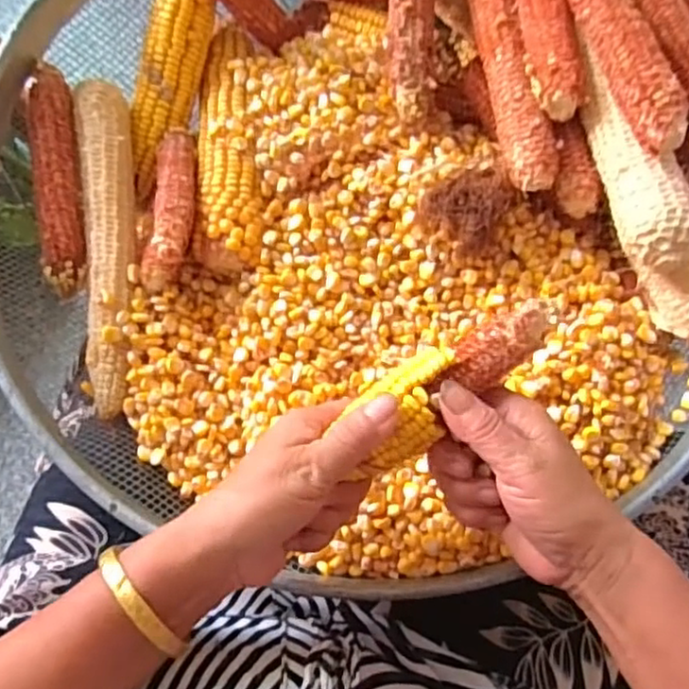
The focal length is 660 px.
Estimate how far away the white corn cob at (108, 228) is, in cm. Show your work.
Edge pixels: (102, 81), (117, 415)
Real span ≈ 22.4 cm
Apparent span = √((117 - 102)² + (415 - 81)²) = 334 px
Depth = focal length × real span / apparent span = 660 × 22.4 / 334 = 44.3 cm
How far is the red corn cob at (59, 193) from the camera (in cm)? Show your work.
Edge pixels: (42, 63), (69, 296)
Real span ≈ 15.8 cm
Apparent span = √((69 - 42)² + (296 - 63)²) = 235 px
Depth = focal length × real span / apparent span = 660 × 15.8 / 235 = 44.4 cm
